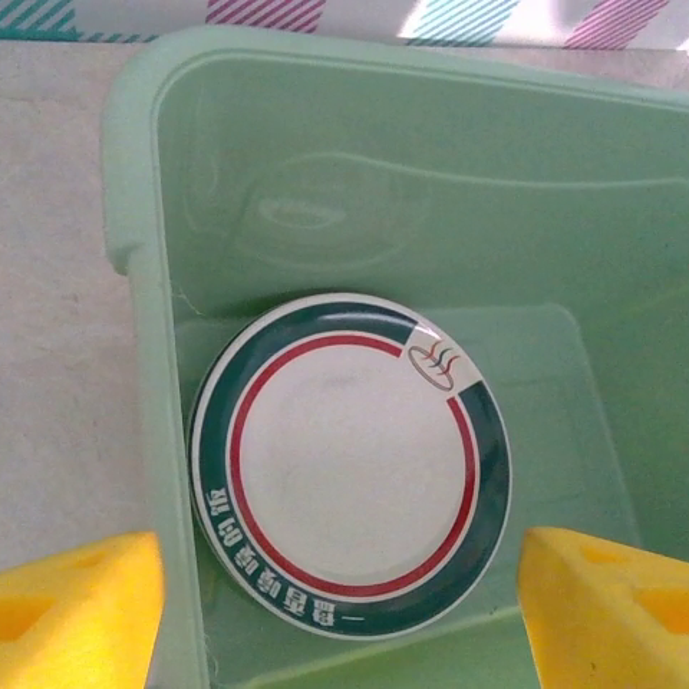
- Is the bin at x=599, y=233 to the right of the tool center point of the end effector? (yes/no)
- yes
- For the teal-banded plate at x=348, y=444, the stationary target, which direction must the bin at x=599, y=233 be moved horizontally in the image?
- left
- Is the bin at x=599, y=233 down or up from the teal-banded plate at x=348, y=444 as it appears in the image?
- up
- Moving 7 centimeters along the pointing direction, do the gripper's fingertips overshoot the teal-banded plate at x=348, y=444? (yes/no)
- no
